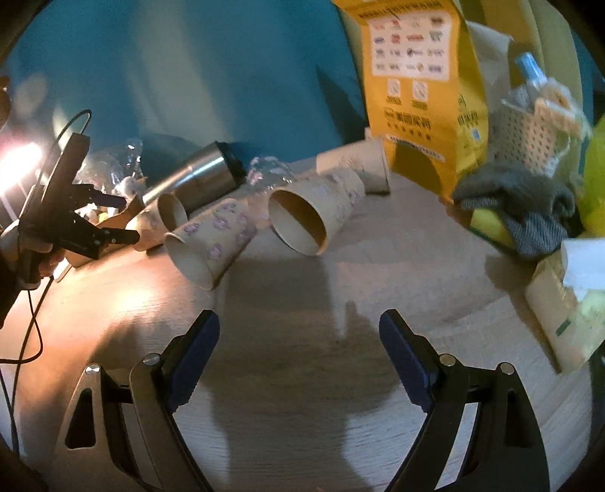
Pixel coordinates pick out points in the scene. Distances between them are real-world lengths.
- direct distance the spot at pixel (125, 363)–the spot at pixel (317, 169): 12 in
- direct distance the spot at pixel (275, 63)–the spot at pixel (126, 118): 11 in
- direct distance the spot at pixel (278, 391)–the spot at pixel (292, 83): 16 in
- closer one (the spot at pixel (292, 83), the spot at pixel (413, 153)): the spot at pixel (413, 153)
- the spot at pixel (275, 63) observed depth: 11 in
